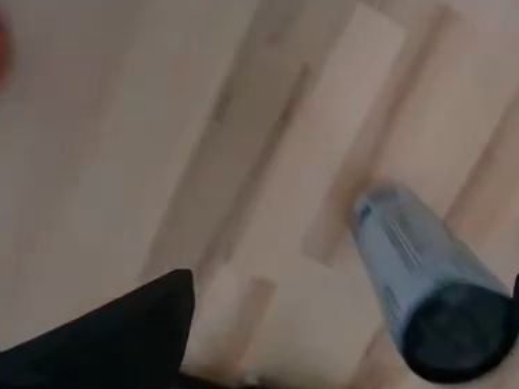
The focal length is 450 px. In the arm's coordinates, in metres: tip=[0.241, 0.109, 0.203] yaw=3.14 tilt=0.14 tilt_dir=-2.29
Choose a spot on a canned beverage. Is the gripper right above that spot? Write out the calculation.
Canned beverage: pixel (447, 305)
Where the gripper would land: (311, 172)
Error right in the image ≈ 0.049 m
Error up in the image ≈ -0.038 m
Image right, in the arm's axes = (cos(yaw), sin(yaw)) = (cos(3.14), sin(3.14)) = (-1.000, 0.002)
Image up, in the arm's axes = (-sin(yaw), cos(yaw)) = (-0.002, -1.000)
Move = error right · image right + error up · image up = 0.049 · (-1.000, 0.002) + (-0.038) · (-0.002, -1.000) = (-0.049, 0.038) m
New position = tip + move = (0.241, 0.109) + (-0.049, 0.038) = (0.192, 0.147) m
Distance to move = √((-0.049)² + 0.038²) = 0.062 m
Lined up (within 0.02 m)? 0.062 ≥ 0.02, so no
